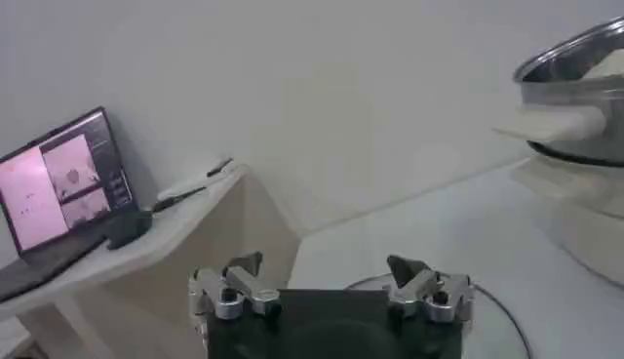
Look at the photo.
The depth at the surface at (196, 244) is 82 centimetres.
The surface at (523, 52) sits 58 centimetres from the camera.
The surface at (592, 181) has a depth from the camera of 27 centimetres.
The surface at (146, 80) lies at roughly 69 centimetres from the camera.
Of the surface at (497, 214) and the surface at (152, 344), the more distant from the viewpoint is the surface at (152, 344).
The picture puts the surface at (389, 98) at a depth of 64 centimetres.
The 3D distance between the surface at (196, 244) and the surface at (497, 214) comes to 67 centimetres.
